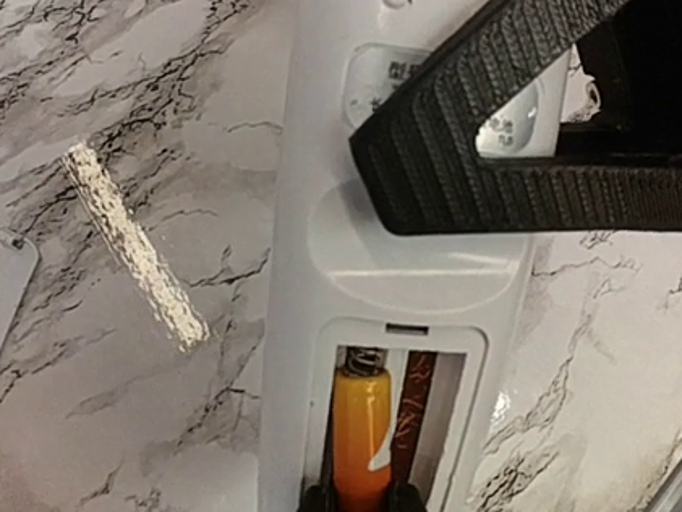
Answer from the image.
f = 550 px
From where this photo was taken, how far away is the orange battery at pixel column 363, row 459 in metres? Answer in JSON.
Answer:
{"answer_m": 0.091}
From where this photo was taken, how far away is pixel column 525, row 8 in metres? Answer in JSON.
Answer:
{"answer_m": 0.059}
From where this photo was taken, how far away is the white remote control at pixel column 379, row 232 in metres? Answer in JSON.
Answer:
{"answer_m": 0.079}
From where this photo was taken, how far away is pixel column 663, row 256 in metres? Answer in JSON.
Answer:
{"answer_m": 0.240}
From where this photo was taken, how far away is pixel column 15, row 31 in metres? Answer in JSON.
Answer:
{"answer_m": 0.188}
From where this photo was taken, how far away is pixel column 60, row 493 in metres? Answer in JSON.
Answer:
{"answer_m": 0.161}
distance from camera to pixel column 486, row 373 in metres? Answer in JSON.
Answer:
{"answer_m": 0.089}
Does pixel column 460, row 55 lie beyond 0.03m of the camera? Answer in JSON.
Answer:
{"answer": true}
